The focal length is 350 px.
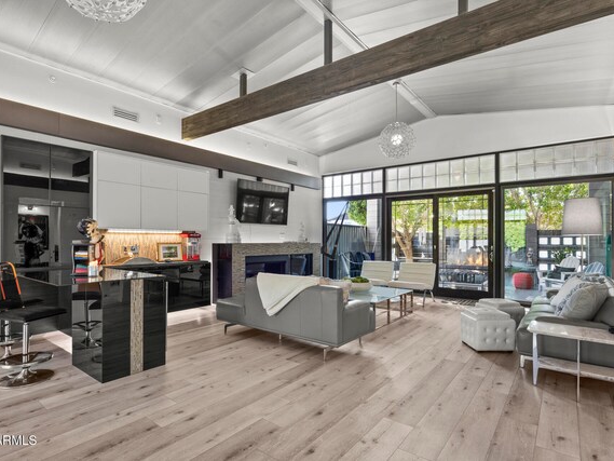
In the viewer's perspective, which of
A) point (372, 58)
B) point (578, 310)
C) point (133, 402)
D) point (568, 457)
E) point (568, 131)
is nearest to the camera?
point (568, 457)

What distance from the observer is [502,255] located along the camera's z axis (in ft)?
21.0

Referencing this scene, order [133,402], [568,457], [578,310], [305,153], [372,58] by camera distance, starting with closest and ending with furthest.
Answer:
[568,457], [133,402], [578,310], [372,58], [305,153]

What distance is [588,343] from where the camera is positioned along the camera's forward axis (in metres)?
3.03

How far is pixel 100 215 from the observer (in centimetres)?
469

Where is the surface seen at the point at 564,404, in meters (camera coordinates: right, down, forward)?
(1.92, 1.30, 2.62)

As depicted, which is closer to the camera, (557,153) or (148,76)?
(148,76)

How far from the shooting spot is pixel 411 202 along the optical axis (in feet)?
24.7

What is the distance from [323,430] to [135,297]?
6.56 ft

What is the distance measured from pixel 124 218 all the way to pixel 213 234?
1.76 meters

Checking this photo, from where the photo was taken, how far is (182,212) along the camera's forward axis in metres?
5.75

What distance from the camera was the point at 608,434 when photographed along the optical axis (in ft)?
7.27

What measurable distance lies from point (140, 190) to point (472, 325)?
15.6 feet

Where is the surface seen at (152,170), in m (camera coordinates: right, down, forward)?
(-2.35, -0.92, 5.32)

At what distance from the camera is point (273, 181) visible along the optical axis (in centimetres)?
777

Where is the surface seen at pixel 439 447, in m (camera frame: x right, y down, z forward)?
(0.78, 1.27, 2.06)

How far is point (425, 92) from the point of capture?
5.83 m

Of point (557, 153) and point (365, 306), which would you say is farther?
point (557, 153)

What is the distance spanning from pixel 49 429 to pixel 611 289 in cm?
476

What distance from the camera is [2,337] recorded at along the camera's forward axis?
3.30m

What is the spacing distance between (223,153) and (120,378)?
14.9ft

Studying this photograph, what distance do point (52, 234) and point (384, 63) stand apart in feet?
14.7

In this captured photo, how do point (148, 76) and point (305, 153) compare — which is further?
point (305, 153)
